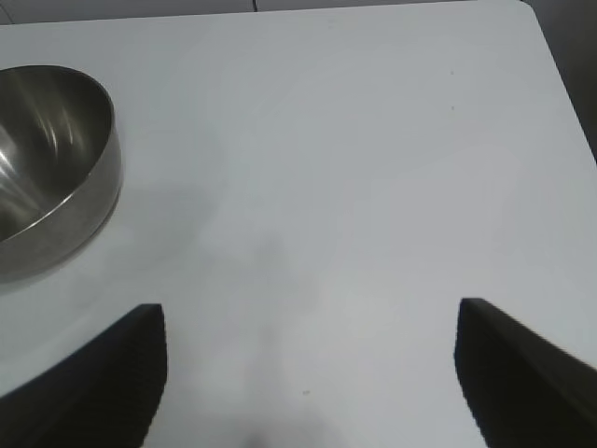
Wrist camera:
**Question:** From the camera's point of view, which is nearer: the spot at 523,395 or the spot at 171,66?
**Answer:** the spot at 523,395

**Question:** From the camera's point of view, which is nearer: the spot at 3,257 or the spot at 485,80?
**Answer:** the spot at 3,257

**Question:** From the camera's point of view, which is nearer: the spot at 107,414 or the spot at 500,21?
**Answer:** the spot at 107,414

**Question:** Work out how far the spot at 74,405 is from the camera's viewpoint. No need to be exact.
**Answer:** roughly 8 cm

